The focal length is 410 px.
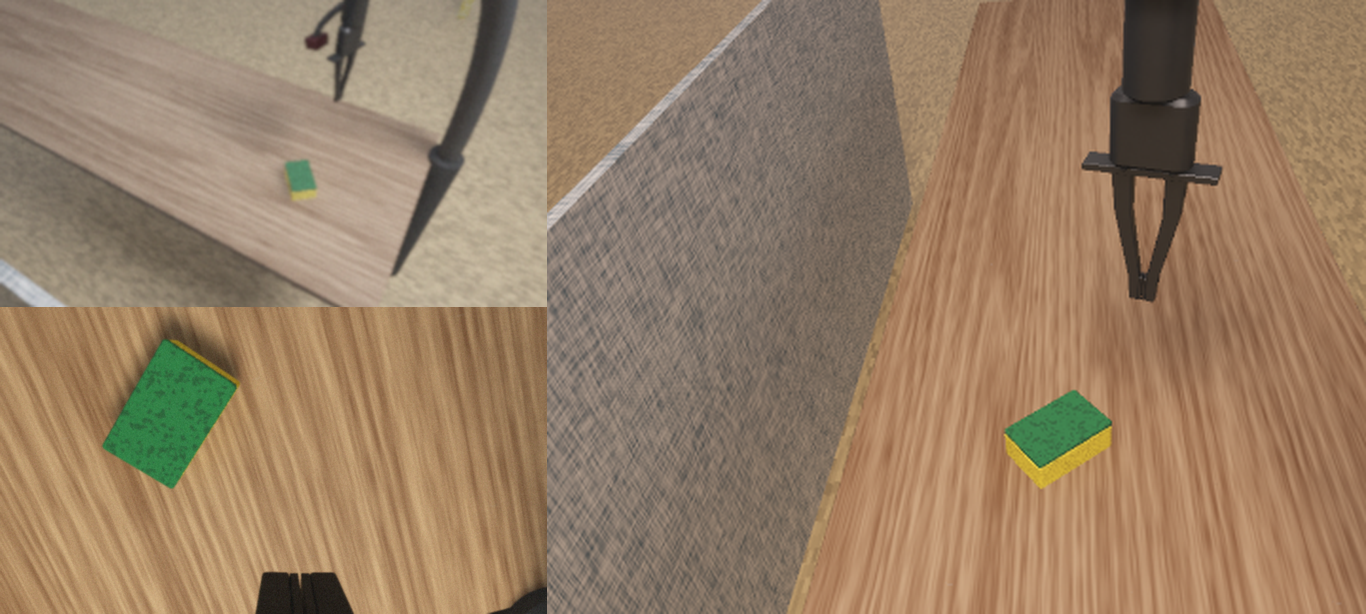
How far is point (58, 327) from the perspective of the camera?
318 millimetres

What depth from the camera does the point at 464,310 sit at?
319mm

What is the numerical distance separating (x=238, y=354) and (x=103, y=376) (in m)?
0.111

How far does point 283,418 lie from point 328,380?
4.8 cm

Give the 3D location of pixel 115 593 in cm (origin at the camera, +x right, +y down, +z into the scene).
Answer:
(-14.8, 12.4, 38.0)

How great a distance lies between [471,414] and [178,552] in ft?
0.920

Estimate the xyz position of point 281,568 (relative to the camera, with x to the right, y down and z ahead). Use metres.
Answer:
(0.007, 0.100, 0.376)

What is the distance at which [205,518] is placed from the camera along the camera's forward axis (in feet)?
1.186

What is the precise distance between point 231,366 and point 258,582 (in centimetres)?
19.8

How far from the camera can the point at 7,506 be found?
356 mm

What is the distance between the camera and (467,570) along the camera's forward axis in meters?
0.379

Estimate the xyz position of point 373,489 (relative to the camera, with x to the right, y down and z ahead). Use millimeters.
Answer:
(88, 26, 357)

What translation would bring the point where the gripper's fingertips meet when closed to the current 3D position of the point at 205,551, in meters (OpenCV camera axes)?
(-0.069, 0.048, 0.257)

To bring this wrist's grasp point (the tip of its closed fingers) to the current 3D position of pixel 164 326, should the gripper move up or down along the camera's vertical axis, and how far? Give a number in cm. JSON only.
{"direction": "up", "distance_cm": 14.0}

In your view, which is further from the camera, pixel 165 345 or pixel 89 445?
pixel 89 445

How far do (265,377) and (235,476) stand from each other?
0.288 feet

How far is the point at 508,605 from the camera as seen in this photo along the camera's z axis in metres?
0.389

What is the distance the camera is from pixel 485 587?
1.260ft

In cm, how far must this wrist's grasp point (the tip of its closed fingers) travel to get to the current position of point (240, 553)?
26.6

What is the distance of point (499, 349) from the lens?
327 millimetres

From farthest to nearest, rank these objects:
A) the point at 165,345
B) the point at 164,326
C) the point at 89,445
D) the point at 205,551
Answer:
the point at 205,551 > the point at 89,445 > the point at 164,326 > the point at 165,345

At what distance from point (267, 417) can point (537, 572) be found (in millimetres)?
290

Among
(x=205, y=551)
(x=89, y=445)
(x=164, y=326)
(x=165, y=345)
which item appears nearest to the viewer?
(x=165, y=345)

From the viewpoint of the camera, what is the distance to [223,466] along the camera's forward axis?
349 millimetres

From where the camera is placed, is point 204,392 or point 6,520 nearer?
point 204,392
